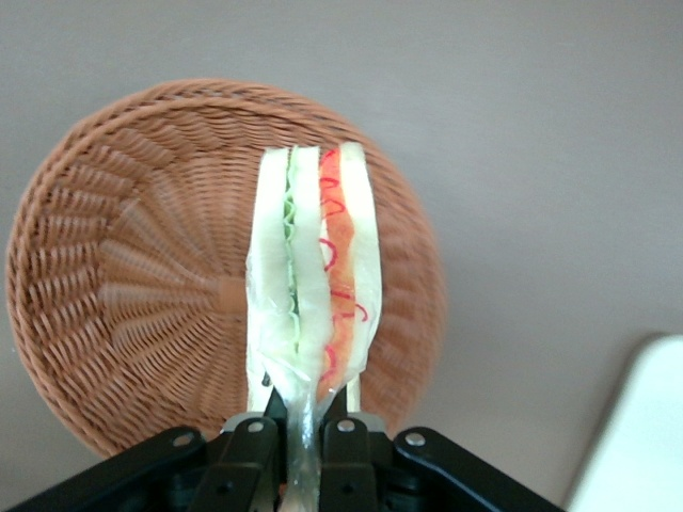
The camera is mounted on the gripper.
Find which of the sandwich at pixel [315, 277] and the empty basket at pixel [139, 288] lies farther from the camera. Answer in JSON.
Answer:
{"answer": "empty basket"}
distance from camera to the spot at pixel [469, 29], in centimetres? Answer in JSON.
Answer:
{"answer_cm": 30.2}
Can you tell if the spot at pixel [192, 318] is more than 60 cm away from the camera? Answer in JSON.
Answer:
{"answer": false}
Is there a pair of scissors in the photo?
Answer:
No, there are no scissors in view.
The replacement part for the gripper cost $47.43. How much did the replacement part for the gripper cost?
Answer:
$47.43
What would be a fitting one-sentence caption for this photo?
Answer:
A robotic gripper holds a plastic-wrapped sandwich above a round woven basket.
Give me the range from the camera to the spot at pixel [176, 177]. [centimetres] Answer in JSON.
Answer:
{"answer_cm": 30.5}
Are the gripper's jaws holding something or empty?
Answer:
Holding something
